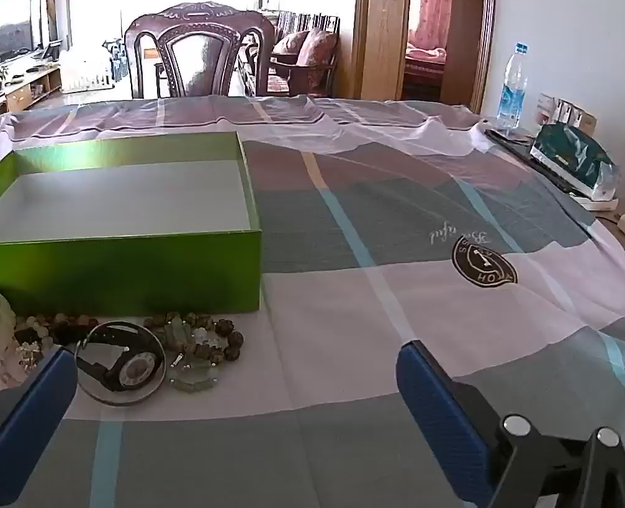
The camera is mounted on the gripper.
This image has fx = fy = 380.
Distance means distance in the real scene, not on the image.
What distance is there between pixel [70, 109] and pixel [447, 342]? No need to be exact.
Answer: approx. 86 centimeters
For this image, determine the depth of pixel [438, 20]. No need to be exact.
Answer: approx. 519 centimeters
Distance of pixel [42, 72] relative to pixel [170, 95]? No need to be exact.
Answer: approx. 397 centimeters
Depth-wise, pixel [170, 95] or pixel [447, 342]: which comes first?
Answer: pixel [447, 342]
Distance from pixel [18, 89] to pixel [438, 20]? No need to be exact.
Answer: approx. 607 centimeters
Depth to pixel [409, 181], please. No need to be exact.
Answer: approx. 50 centimeters
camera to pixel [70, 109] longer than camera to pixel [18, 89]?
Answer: no
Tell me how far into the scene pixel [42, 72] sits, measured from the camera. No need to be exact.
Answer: approx. 333 centimeters
